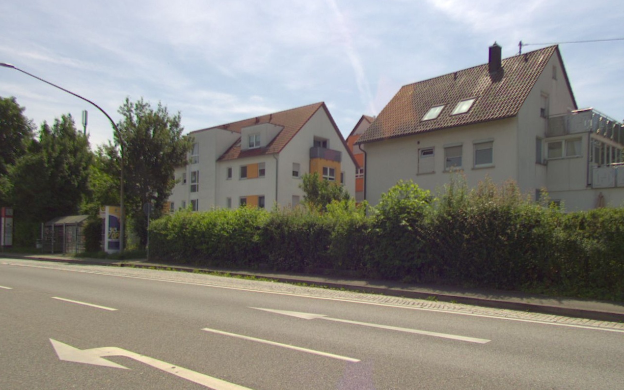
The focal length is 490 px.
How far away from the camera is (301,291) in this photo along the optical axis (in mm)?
12519

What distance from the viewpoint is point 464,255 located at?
11504 millimetres

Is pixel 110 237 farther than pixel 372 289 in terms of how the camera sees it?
Yes

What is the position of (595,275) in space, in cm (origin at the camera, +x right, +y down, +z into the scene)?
(557, 154, 949)

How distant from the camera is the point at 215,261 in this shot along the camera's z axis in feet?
69.4

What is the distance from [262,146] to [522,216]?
1378 inches

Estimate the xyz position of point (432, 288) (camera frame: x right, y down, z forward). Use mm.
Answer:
(2889, 2176, 11598)

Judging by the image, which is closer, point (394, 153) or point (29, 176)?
point (394, 153)

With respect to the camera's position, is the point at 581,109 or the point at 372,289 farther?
the point at 581,109

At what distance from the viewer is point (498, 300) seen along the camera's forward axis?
950 cm

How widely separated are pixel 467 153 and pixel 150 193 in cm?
1974

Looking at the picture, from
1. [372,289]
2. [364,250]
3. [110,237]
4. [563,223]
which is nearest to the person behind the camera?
[563,223]

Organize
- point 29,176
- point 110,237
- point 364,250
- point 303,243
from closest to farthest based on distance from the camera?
point 364,250
point 303,243
point 110,237
point 29,176

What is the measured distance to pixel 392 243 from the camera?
13.3 meters

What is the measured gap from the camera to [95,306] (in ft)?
33.0

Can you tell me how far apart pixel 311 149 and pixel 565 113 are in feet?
71.1

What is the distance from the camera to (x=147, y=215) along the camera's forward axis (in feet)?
85.2

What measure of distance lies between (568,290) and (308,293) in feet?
18.7

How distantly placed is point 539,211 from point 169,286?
9837 mm

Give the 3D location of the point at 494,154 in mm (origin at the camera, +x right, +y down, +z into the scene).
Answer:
(9674, -2052, 26052)

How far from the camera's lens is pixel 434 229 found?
12.2 m

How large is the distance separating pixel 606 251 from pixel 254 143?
1492 inches

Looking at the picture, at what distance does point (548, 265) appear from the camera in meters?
10.2
